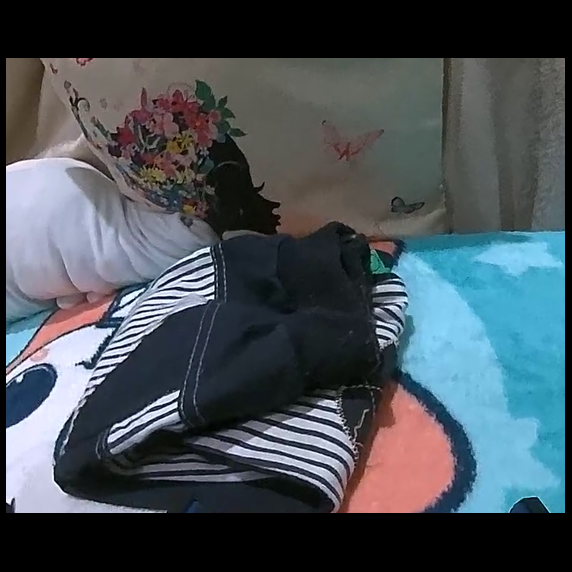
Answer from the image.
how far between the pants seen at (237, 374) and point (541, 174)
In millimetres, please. Approximately 293 mm.
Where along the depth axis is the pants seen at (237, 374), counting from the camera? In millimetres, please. Approximately 163 mm.
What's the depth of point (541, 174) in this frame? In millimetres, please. Approximately 308 mm.
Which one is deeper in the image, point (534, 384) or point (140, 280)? Point (140, 280).
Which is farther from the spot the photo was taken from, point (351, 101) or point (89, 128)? Point (89, 128).
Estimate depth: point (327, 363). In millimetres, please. Approximately 167 mm.
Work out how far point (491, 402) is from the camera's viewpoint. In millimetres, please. Approximately 170 mm.
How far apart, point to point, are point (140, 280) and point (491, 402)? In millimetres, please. Approximately 369 mm.
